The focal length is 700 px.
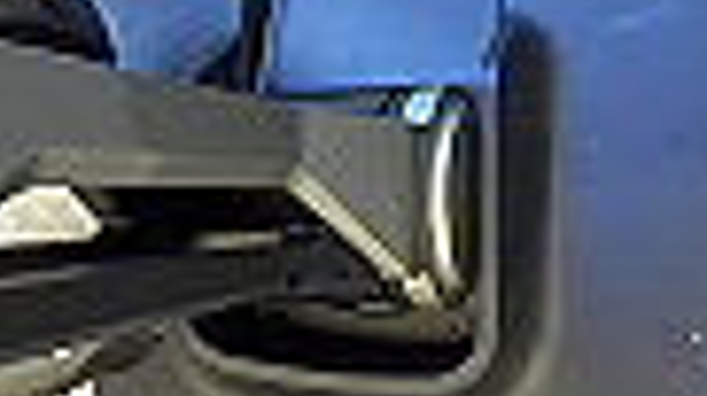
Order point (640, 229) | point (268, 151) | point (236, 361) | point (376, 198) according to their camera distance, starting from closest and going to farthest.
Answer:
point (268, 151)
point (376, 198)
point (640, 229)
point (236, 361)

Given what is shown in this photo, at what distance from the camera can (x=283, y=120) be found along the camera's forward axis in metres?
0.261

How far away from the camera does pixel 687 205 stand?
355 millimetres

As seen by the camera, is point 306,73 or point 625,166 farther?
point 306,73

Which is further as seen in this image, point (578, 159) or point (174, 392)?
point (174, 392)

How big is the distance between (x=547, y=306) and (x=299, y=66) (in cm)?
25.4

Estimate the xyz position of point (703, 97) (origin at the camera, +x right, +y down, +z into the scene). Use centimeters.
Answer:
(18.9, -5.5, 35.8)

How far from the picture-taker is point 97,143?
18.6 centimetres

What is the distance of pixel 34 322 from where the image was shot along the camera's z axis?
18.1 centimetres

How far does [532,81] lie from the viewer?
1.302 ft

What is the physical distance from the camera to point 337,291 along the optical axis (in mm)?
315

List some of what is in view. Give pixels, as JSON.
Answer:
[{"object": "silvery ring", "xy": [454, 198]}, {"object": "angular dark grey bar", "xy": [198, 135]}]

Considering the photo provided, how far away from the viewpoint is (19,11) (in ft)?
0.964

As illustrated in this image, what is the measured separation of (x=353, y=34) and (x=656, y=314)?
278mm

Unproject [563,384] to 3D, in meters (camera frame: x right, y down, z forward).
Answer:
(0.114, 0.102, 0.372)

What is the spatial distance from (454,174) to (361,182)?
63 mm

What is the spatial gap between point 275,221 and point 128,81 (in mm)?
125

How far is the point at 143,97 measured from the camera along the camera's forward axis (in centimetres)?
20.1
